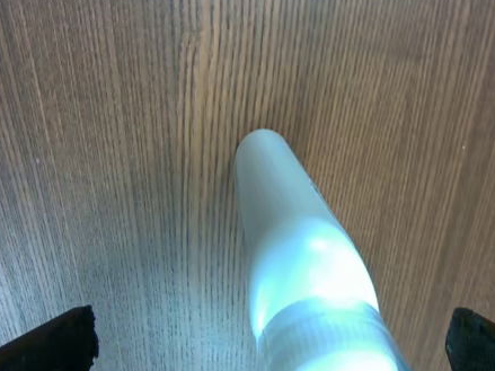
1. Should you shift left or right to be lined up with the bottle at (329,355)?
right
